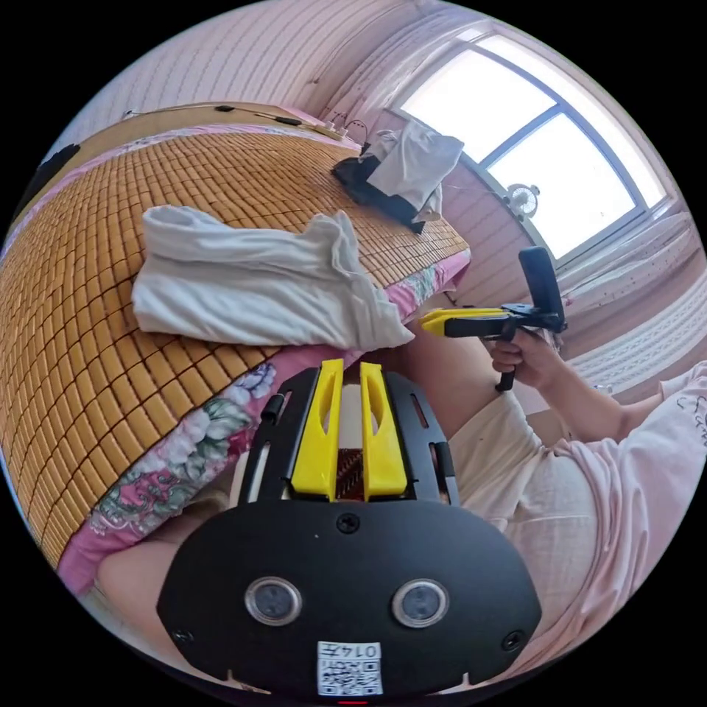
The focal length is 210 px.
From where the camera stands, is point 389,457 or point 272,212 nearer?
point 389,457

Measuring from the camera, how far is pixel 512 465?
220 millimetres

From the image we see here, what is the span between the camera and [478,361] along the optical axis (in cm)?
32.0

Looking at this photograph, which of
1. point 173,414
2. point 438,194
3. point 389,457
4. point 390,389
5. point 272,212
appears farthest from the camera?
point 438,194

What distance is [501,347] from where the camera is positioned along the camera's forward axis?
0.226 metres

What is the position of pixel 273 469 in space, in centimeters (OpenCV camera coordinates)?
(-2.9, 3.7, 6.2)

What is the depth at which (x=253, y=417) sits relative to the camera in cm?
20.0

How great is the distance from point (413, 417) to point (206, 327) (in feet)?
0.710

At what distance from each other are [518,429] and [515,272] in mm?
1589

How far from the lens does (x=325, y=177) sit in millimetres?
468

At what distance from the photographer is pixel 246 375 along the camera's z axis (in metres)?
0.206

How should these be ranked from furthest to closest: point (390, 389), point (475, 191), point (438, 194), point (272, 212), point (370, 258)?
point (475, 191), point (438, 194), point (370, 258), point (272, 212), point (390, 389)

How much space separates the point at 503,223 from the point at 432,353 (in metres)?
1.597

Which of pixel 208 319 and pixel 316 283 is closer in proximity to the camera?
pixel 208 319

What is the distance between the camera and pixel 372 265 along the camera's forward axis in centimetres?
38.9

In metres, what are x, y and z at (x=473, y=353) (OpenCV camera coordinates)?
(0.205, -0.012, 0.329)

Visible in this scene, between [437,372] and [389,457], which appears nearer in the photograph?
[389,457]

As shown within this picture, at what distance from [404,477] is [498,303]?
1849 millimetres

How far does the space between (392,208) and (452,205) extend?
1.283 metres

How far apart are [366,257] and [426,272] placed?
211 mm

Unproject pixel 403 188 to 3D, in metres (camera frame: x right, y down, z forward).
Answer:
(0.128, -0.468, 0.439)

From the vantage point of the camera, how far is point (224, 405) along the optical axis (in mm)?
183

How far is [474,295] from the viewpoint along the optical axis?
1.526 metres
